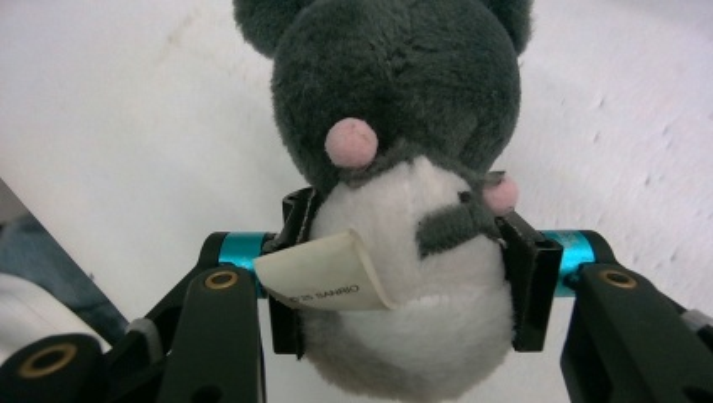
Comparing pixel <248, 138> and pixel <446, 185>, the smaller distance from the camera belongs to pixel <446, 185>.
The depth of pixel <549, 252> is 7.6 cm.
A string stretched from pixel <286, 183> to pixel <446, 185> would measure 13.0 cm.
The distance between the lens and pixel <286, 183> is 19.1 cm.
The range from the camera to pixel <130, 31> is 26.0 cm.
